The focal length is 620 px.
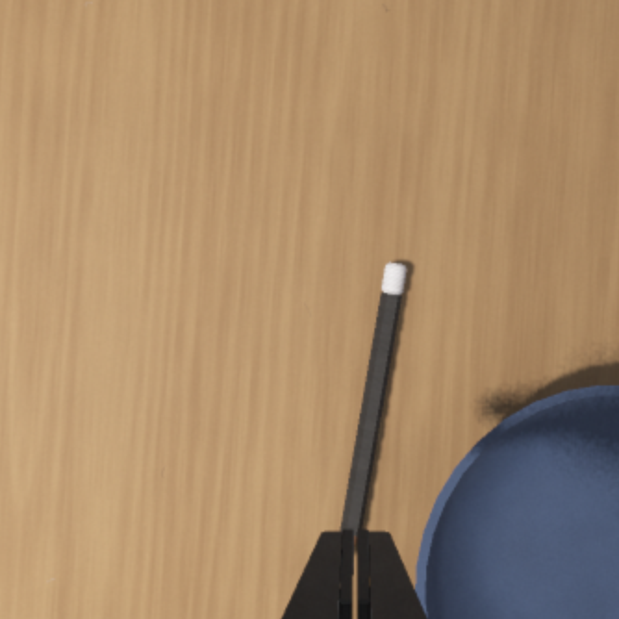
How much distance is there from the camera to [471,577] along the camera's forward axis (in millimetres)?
202

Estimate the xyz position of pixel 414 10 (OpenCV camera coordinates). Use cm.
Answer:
(3.5, -9.9, 19.5)

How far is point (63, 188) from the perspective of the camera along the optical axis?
20.0 cm

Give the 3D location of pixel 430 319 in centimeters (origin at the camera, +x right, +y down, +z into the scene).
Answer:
(4.1, 0.3, 20.2)

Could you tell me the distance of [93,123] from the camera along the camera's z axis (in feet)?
0.652

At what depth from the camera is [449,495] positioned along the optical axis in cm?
18.1

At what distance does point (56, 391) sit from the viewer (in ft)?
0.671

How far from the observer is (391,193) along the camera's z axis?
20.0cm

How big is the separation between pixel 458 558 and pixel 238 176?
0.141m

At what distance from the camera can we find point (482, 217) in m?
0.200

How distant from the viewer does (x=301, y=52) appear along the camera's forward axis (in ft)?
0.645
